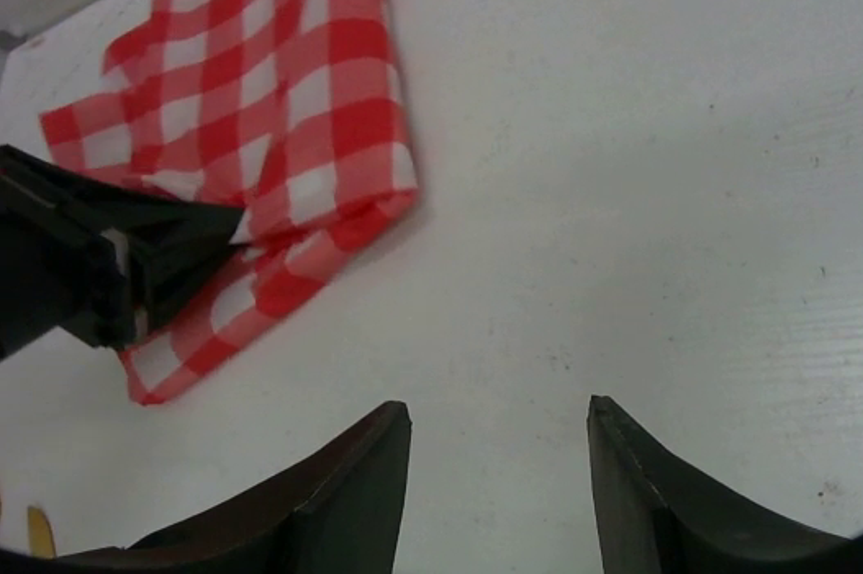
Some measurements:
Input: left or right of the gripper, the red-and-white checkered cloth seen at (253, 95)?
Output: left
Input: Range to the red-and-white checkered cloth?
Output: 38.8 cm
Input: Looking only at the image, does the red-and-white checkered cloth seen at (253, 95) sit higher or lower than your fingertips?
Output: higher
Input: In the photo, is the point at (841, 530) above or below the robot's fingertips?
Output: below
